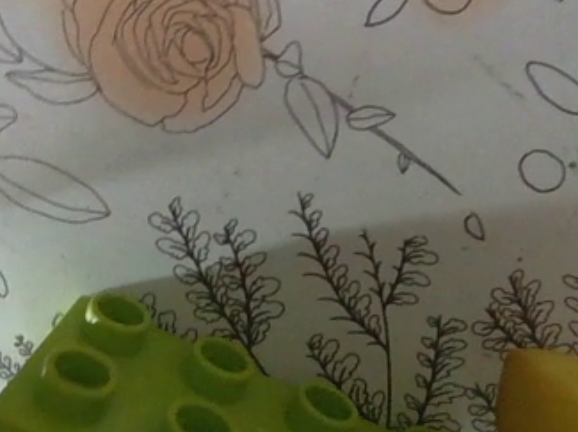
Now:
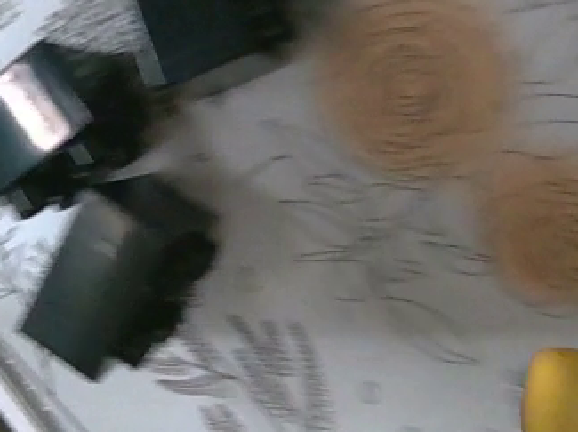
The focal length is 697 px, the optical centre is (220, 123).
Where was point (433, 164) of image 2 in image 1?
out of view
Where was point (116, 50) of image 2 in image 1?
out of view
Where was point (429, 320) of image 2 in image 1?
[40, 176]
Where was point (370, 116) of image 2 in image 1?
out of view
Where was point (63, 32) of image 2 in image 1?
out of view
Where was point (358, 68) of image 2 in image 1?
out of view
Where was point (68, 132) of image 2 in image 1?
out of view
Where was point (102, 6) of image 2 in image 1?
out of view
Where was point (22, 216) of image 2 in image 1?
out of view
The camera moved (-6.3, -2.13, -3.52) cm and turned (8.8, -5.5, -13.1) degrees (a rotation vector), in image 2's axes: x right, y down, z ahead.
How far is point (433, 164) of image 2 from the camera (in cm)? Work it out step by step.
In image 1: out of view, so can't triangulate
Estimated depth ~ 14.1 cm
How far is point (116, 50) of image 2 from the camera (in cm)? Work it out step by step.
In image 1: out of view, so can't triangulate
Estimated depth ~ 16.0 cm
